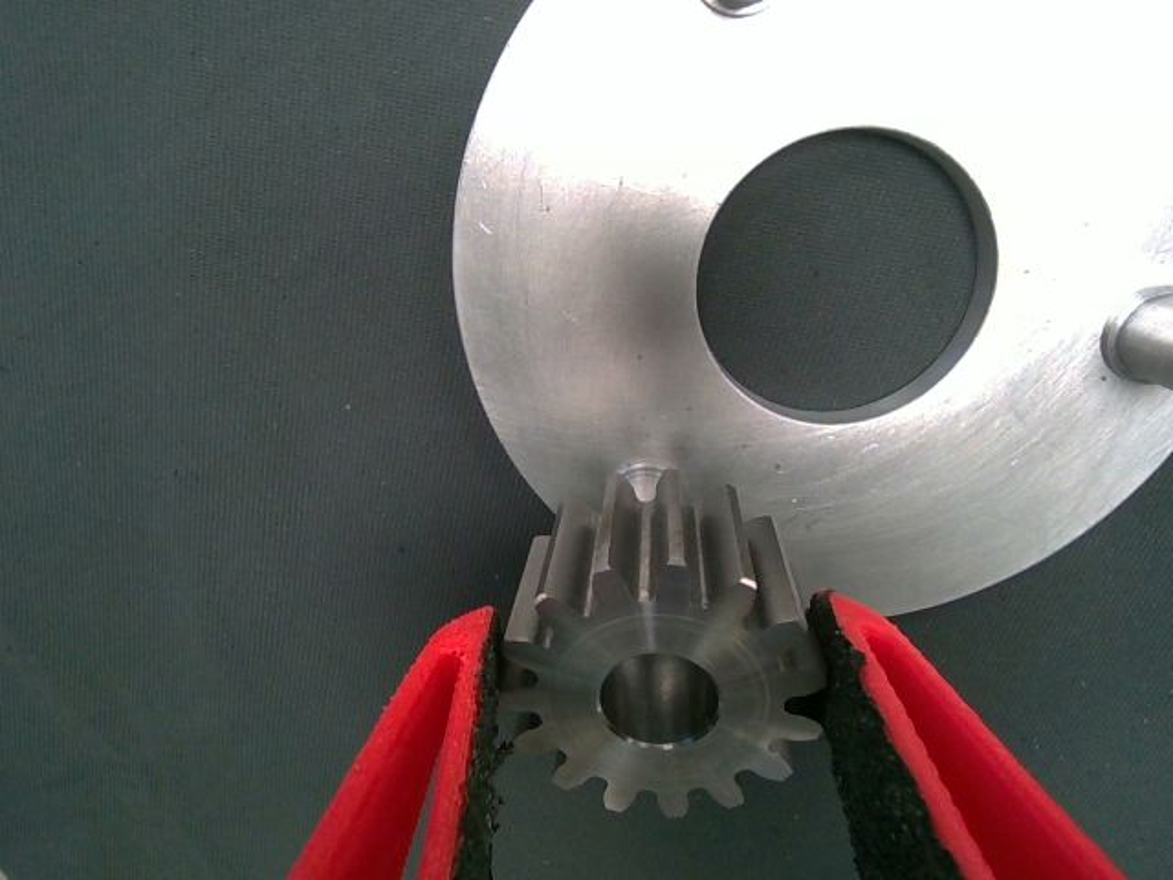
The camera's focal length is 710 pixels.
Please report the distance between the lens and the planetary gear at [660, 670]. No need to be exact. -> 4 in
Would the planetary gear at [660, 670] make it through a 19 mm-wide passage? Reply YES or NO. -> NO
